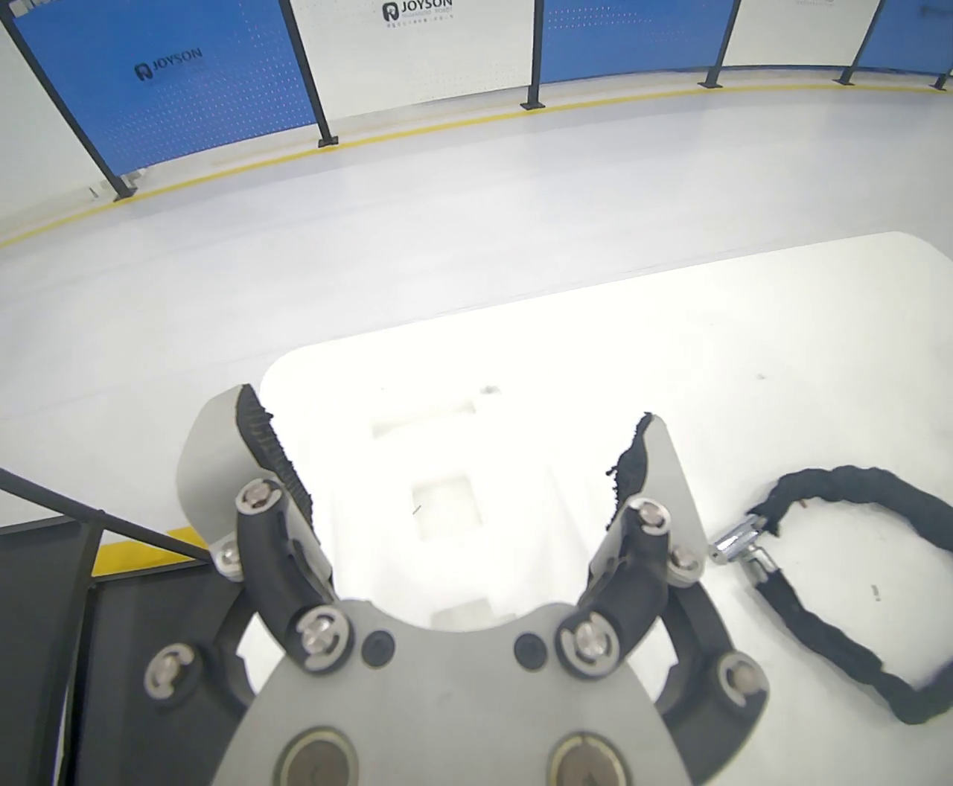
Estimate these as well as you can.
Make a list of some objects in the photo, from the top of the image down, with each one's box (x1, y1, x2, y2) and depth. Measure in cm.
blue partition panel: [16, 0, 315, 173], 175.4 cm
blue partition panel: [541, 0, 732, 83], 205.8 cm
white partition panel: [292, 0, 534, 118], 192.3 cm

